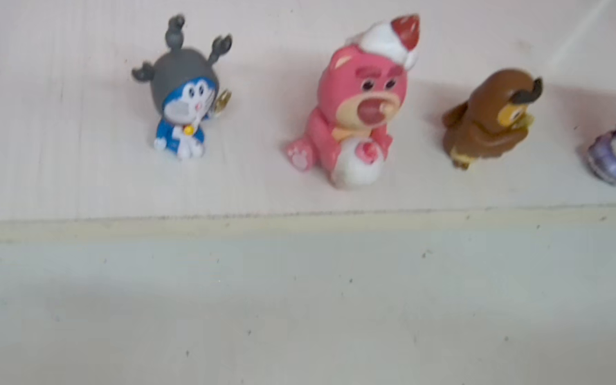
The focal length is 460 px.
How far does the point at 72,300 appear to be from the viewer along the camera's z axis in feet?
0.737

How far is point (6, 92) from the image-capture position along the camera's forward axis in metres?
0.206

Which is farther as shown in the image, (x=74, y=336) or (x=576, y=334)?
(x=576, y=334)

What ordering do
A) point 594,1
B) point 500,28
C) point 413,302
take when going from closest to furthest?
point 413,302 → point 500,28 → point 594,1

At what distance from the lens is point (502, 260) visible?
0.330 metres

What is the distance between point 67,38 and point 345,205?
16.5cm

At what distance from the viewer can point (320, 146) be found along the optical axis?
0.722ft

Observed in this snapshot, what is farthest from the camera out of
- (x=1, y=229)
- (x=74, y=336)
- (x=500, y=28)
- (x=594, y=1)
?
(x=594, y=1)

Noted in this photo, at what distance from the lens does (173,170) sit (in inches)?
8.29

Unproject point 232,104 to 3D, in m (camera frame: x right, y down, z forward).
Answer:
(-0.041, -0.041, 0.244)

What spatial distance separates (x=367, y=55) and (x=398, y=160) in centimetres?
6.8

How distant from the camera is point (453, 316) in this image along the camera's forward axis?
0.967ft

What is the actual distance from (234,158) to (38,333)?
13.1cm

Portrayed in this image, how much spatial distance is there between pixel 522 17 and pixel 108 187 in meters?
0.291

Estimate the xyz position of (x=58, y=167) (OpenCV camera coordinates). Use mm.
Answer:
(-111, -11, 193)

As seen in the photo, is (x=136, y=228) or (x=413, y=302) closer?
(x=136, y=228)

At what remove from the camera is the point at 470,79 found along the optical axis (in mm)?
308

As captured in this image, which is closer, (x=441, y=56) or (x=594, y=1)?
(x=441, y=56)

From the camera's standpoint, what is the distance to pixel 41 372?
0.657ft

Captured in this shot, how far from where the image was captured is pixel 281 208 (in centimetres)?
21.7

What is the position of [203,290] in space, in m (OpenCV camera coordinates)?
(-0.059, 0.052, 0.252)

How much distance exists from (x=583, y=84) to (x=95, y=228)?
0.298 meters

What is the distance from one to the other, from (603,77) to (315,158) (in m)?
0.211
